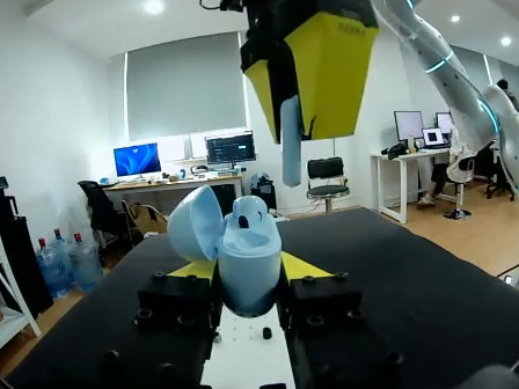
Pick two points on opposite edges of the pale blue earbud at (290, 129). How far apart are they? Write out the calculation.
True size ≈ 3.2 cm
Edge pixels: (290, 96), (290, 186)
Size in the image = 186 - 96 = 90 px
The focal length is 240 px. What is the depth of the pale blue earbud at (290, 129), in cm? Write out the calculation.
Depth = focal length · true size / size in the image = 240 · 3.2 / 90 = 8.5 cm
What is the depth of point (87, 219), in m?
2.20
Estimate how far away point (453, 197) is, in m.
2.08
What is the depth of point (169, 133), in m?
2.85
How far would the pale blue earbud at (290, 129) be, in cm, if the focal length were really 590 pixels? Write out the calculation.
Depth = focal length · true size / size in the image = 590 · 3.2 / 90 = 21.0 cm
